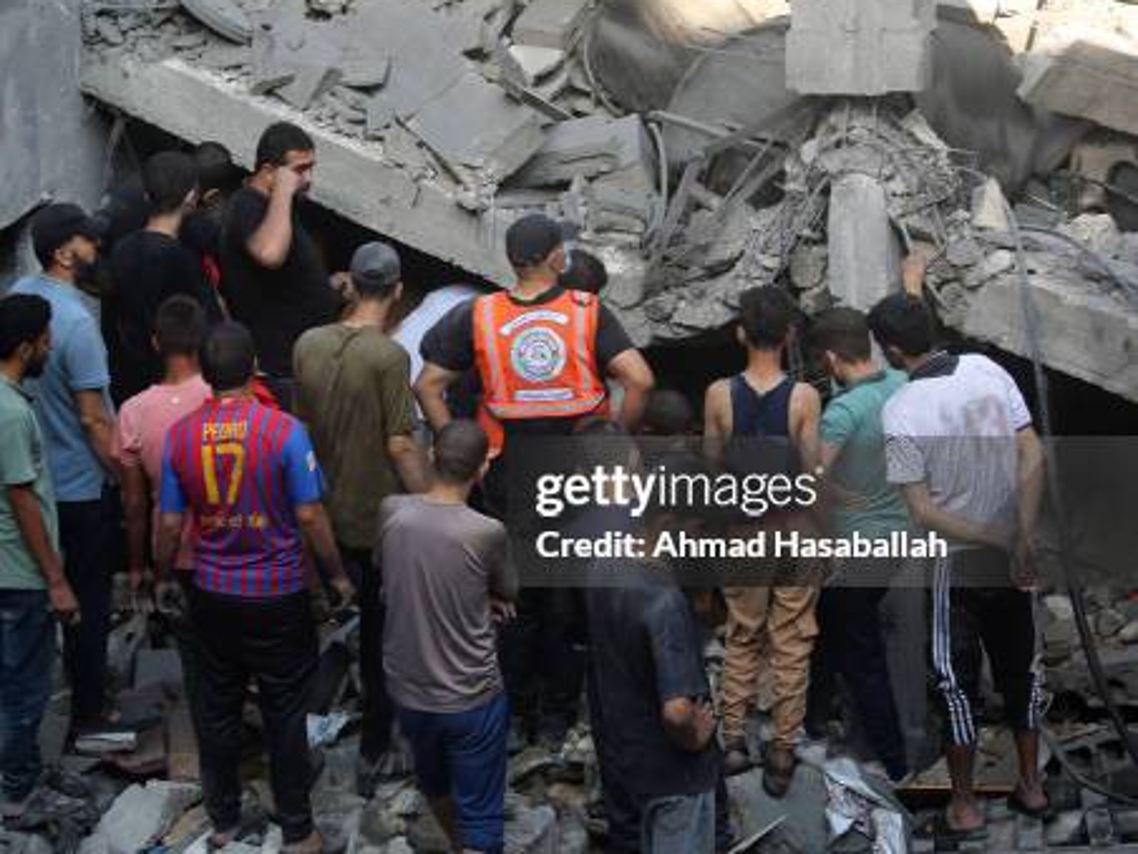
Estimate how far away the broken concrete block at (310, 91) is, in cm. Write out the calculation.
Endpoints: (291, 107), (332, 67)
Physical size ≈ 27.4 cm
Size in the image = √((332 − 291)² + (107 − 67)²) = 57 px
Focal length ≈ 2210 px
Depth = focal length × physical size ÷ size in the image = 2210 × 27.4 ÷ 57 = 1062.4 cm
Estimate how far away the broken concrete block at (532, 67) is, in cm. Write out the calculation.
Endpoints: (506, 53), (565, 53)
Physical size ≈ 29.4 cm
Size in the image = 565 − 506 = 59 px
Depth = focal length × physical size ÷ size in the image = 2210 × 29.4 ÷ 59 = 1101.3 cm
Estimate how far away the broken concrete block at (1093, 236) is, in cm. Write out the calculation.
Endpoints: (1060, 229), (1118, 229)
Physical size ≈ 26.2 cm
Size in the image = 1118 − 1060 = 58 px
Depth = focal length × physical size ÷ size in the image = 2210 × 26.2 ÷ 58 = 998.3 cm
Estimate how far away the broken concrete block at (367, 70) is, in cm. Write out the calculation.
Endpoints: (338, 69), (390, 69)
Physical size ≈ 24.6 cm
Size in the image = 390 − 338 = 52 px
Depth = focal length × physical size ÷ size in the image = 2210 × 24.6 ÷ 52 = 1045.5 cm
